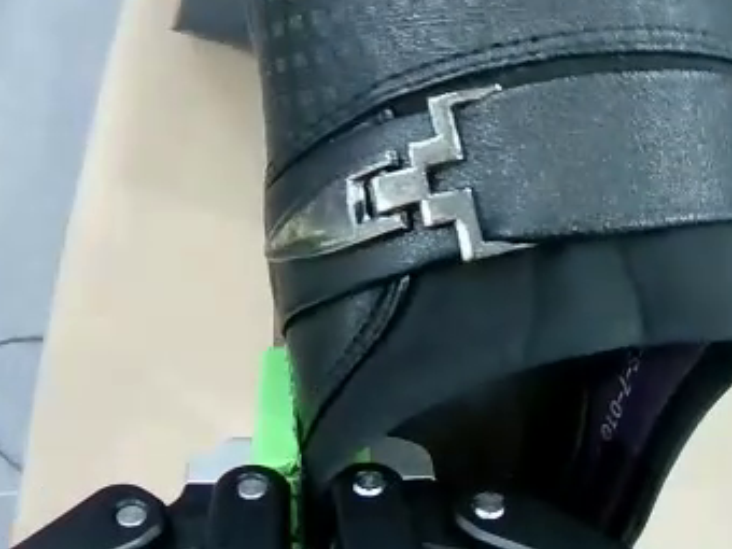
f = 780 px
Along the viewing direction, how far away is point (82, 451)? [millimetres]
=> 352 millimetres.
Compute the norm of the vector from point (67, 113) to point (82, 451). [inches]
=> 36.7 inches.
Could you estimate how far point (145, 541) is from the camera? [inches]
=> 3.9 inches.
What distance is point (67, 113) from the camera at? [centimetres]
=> 115.3 centimetres.
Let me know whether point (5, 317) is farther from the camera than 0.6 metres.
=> Yes.
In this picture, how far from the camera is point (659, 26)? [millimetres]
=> 93 millimetres.
